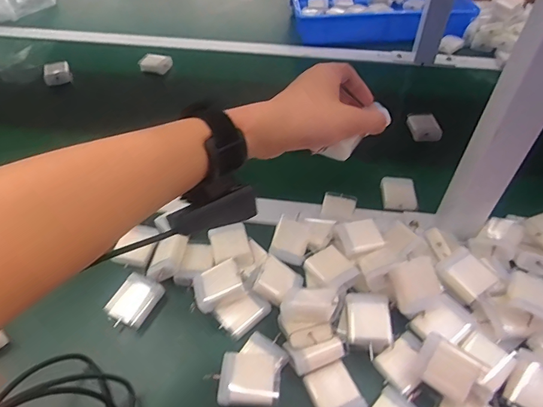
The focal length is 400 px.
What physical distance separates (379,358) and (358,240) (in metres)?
0.125

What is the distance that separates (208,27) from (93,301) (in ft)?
2.970

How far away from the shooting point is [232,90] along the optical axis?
2.676ft

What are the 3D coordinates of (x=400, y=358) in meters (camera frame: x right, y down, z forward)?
(0.119, 0.144, 0.374)

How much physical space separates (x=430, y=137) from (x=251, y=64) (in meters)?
0.379

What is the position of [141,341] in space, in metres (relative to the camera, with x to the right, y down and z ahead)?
(-0.133, 0.142, 0.416)

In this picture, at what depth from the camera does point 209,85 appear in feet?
2.641

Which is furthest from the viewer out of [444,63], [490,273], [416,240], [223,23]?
[223,23]

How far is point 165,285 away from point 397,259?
24.9cm

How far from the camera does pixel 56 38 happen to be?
893 mm

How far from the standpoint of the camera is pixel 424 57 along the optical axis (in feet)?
2.584

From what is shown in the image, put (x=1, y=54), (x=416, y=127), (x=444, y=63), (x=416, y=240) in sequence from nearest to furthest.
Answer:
(x=416, y=240), (x=416, y=127), (x=444, y=63), (x=1, y=54)

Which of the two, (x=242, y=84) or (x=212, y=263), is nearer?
(x=212, y=263)

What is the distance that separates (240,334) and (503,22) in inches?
33.87

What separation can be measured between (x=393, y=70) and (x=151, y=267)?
633 millimetres

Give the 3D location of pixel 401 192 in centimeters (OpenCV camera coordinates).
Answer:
(17.1, -1.5, 53.3)

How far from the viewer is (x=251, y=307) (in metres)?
0.412

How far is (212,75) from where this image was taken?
80.0 centimetres

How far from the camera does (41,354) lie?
0.395m

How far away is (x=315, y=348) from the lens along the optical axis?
1.211ft

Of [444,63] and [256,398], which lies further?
[444,63]

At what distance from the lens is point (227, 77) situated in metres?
0.807

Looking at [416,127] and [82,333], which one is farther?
[416,127]
